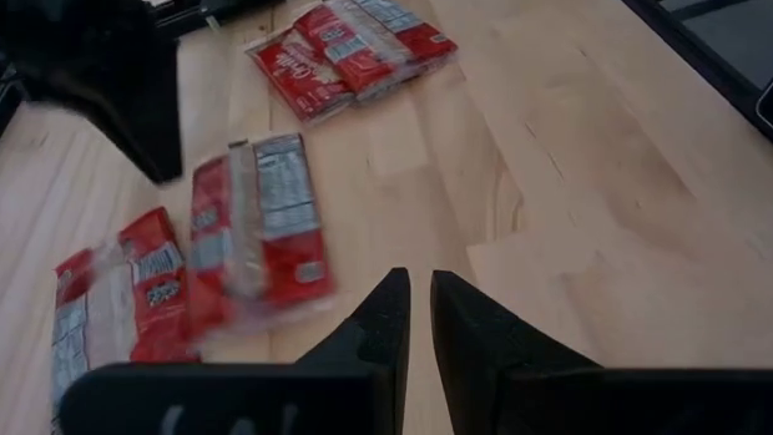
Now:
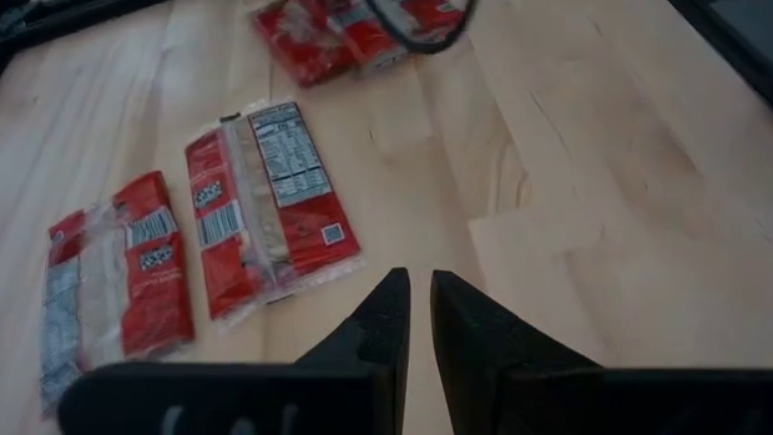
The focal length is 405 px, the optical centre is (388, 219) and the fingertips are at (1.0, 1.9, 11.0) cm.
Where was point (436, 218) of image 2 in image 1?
[433, 246]
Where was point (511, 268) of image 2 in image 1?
[510, 292]
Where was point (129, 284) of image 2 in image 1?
[136, 321]
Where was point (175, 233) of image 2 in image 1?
[180, 268]
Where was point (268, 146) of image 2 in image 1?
[267, 177]
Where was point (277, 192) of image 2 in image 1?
[267, 224]
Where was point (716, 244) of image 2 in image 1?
[713, 265]
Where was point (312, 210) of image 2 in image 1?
[297, 245]
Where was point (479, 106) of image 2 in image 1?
[473, 134]
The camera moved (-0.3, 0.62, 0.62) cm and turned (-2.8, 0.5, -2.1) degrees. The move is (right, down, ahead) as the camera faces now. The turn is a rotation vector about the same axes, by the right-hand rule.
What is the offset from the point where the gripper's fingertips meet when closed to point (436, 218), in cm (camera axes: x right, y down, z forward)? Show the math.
Same point in image 1: (433, 246)
Lens distortion: small, but the shift is too small to rely on once the turn is undone
Estimated depth ~ 26.8 cm
Right of the camera = (x - centre x) * depth / focal length = (436 - 388) * 26.8 / 405 = 3.2 cm
Down from the camera = (y - centre y) * depth / focal length = (218 - 219) * 26.8 / 405 = -0.1 cm
Offset = (right, down, depth) - fingertips = (3.2, -0.1, 26.8) - (1.0, 1.9, 11.0) = (2.2, -2.0, 15.8) cm
Between the fingers? no
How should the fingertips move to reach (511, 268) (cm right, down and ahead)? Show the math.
Same point in image 1: (510, 292)
Lens distortion: small
With the camera's turn undone = (510, 292) rotated by (2.8, -0.5, 2.1) degrees = (503, 276)
Disparity in x = 503 - 511 = -8 px, too small to triangulate
Estimated depth ~ 23.9 cm
Right of the camera = (x - centre x) * depth / focal length = (511 - 388) * 23.9 / 405 = 7.3 cm
Down from the camera = (y - centre y) * depth / focal length = (268 - 219) * 23.9 / 405 = 2.9 cm
Offset = (right, down, depth) - fingertips = (7.3, 2.9, 23.9) - (1.0, 1.9, 11.0) = (6.3, 1.0, 12.9) cm
Between the fingers? no
